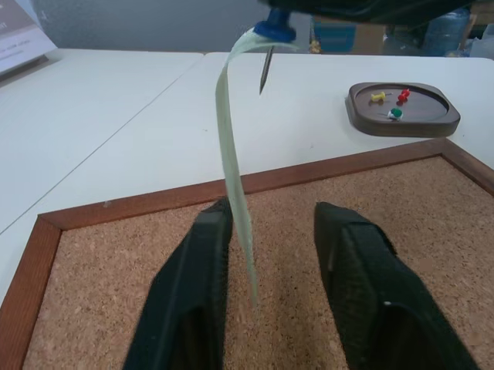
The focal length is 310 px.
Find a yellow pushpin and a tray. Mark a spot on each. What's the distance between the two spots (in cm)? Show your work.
Yellow pushpin: pixel (377, 96), depth ≈ 29.7 cm
Tray: pixel (363, 115), depth ≈ 27.1 cm
Offset in the image plane ≈ 3.4 cm
Depth offset = 29.7 − 27.1 = 2.6 cm
Straight-line distance = √(offset in the image plane² + depth offset²) = √(3.4² + 2.6²) = 4.3 cm
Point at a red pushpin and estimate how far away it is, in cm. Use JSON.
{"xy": [402, 96], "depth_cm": 29.3}
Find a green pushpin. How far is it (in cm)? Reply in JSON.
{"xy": [395, 113], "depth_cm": 26.5}
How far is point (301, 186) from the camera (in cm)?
20.4
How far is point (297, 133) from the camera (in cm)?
27.8
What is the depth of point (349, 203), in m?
0.189
